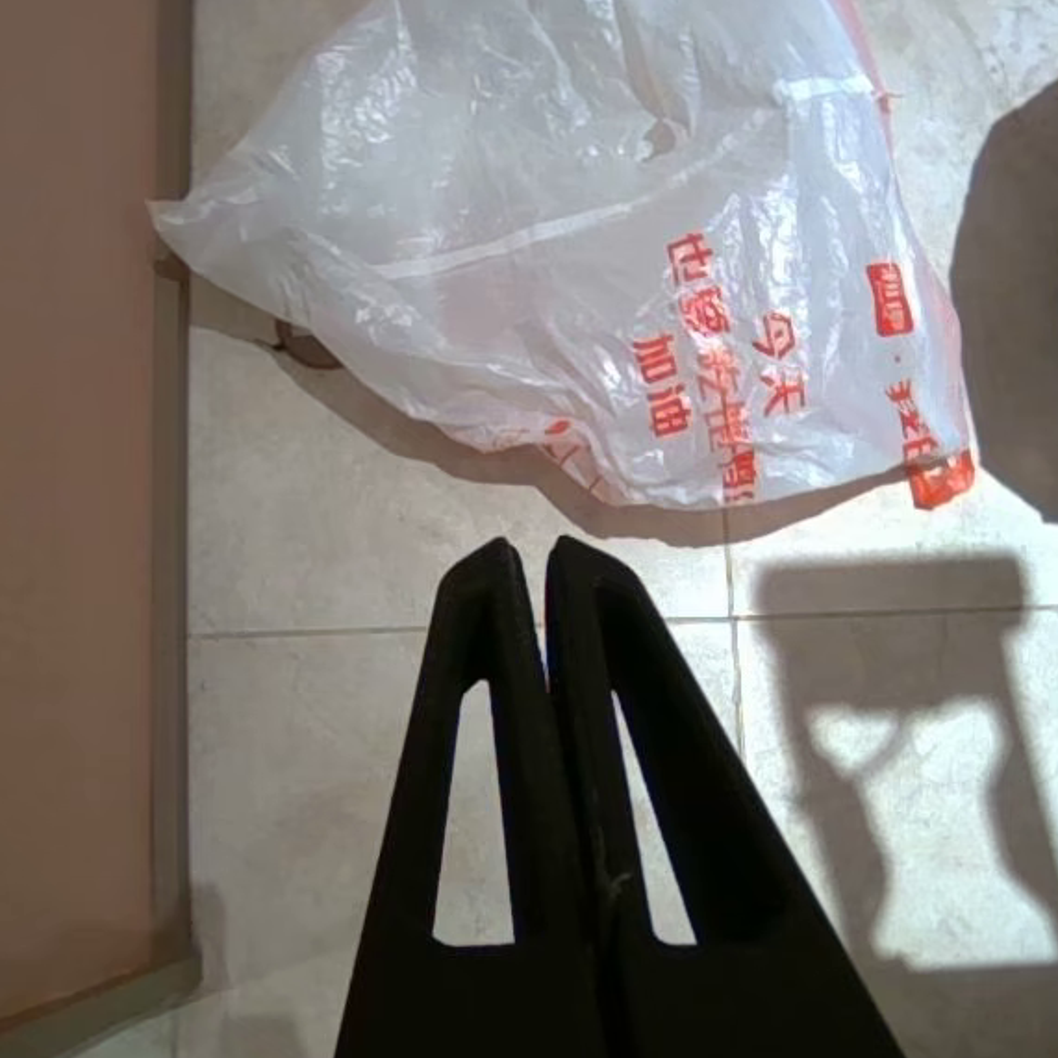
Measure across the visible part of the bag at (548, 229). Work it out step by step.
Real size ≈ 37.7 cm
Opposite edges: (160, 229), (910, 229)
Size in pixels = 910 − 160 = 750 px
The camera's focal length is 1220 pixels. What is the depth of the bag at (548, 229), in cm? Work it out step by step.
Distance from the camera = focal length × real size ÷ size in pixels = 1220 × 37.7 ÷ 750 = 61.3 cm
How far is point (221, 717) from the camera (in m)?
0.669
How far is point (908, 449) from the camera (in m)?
0.604
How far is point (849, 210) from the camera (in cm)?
58.4
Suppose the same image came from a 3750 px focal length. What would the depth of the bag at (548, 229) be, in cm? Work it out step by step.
Distance from the camera = focal length × real size ÷ size in pixels = 3750 × 37.7 ÷ 750 = 188.5 cm
